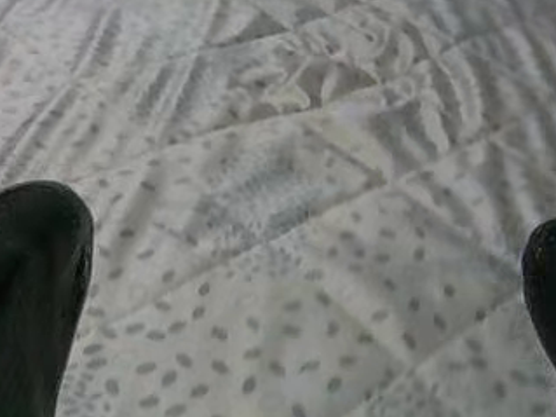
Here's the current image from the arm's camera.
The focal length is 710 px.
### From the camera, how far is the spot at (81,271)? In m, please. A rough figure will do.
0.10 m

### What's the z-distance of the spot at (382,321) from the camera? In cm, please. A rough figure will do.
33 cm

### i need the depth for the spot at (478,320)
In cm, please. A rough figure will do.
34 cm

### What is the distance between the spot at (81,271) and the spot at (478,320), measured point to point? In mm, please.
274 mm

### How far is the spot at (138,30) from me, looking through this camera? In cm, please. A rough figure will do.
52 cm

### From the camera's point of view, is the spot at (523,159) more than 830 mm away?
No

